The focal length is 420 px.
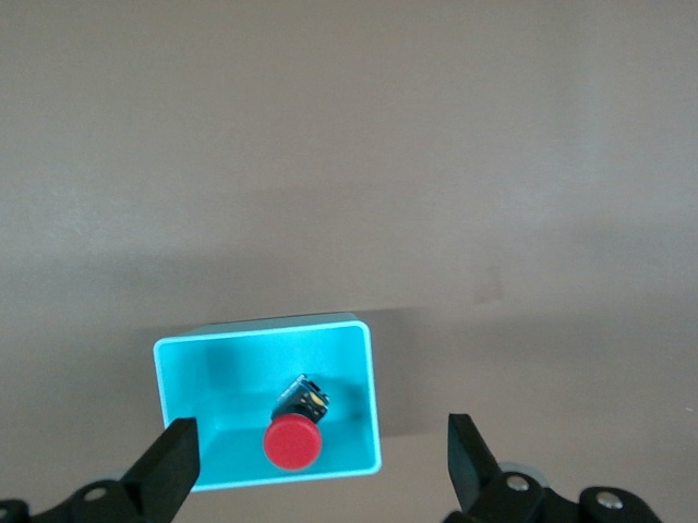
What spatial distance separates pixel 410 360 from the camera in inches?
13.93

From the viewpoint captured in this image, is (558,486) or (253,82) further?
(558,486)

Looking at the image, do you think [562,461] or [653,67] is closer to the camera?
[653,67]

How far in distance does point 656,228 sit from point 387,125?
0.778ft

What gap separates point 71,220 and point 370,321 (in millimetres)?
255

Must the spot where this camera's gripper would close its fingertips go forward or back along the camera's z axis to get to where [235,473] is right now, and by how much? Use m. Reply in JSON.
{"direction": "forward", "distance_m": 0.135}

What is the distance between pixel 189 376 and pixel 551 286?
0.297 m

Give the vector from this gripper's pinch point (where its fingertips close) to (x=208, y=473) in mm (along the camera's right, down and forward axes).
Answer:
(-93, 87, 137)

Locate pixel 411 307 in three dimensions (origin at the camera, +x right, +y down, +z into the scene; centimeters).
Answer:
(4.9, 3.4, 35.0)

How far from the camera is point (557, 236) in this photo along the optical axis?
34.6 centimetres

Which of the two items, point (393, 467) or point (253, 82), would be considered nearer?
point (253, 82)

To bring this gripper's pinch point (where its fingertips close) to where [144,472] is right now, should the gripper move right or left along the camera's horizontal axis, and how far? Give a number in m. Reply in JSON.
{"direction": "left", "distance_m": 0.047}

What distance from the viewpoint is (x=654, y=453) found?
0.364 m

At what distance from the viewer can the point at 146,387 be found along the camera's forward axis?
351 millimetres

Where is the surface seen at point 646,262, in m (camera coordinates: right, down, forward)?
(0.245, -0.004, 0.349)

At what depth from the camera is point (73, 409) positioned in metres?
0.351

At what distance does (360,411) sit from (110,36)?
1.181 feet

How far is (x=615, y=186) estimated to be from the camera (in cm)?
34.3

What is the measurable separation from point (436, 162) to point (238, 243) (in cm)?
17.3

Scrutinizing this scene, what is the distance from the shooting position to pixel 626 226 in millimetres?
346

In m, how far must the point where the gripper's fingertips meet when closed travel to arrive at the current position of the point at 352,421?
0.203

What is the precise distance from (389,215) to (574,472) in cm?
27.5

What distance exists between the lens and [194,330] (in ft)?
1.024

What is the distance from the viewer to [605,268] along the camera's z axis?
349 mm

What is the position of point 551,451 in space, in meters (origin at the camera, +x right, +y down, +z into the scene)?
(0.172, 0.161, 0.363)
